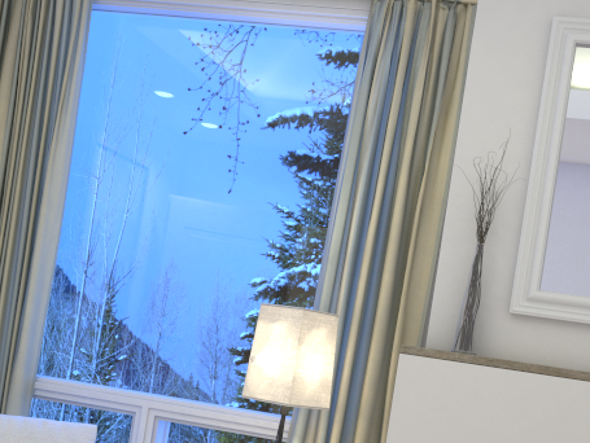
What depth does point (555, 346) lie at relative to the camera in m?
3.51

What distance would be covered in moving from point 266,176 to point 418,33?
2.52 feet

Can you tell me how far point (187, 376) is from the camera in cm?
431

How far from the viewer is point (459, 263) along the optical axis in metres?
3.63

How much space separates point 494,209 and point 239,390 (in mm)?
1263

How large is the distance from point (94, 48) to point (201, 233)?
0.87 meters

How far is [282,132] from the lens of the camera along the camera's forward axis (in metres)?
4.35

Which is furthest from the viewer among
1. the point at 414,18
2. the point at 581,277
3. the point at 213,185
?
the point at 213,185

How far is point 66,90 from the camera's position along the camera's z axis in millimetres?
4484

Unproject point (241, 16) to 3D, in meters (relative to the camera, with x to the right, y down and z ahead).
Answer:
(-0.20, -0.77, 4.41)

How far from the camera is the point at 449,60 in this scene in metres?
4.06

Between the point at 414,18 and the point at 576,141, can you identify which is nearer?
the point at 576,141

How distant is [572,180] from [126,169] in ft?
5.84

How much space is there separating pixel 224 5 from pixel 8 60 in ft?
2.87

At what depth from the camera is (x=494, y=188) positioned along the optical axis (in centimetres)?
364

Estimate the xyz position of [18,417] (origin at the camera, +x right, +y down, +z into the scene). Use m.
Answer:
(-0.93, 0.66, 3.87)

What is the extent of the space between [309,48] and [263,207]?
62 cm

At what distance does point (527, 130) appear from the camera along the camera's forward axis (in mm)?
3635

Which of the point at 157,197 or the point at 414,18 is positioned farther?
the point at 157,197

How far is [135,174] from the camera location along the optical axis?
449 cm

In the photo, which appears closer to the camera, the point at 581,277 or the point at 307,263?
the point at 581,277

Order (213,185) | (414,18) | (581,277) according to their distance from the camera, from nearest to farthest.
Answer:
(581,277) < (414,18) < (213,185)

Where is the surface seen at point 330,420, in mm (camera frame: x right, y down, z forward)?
(123, 701, 4003)
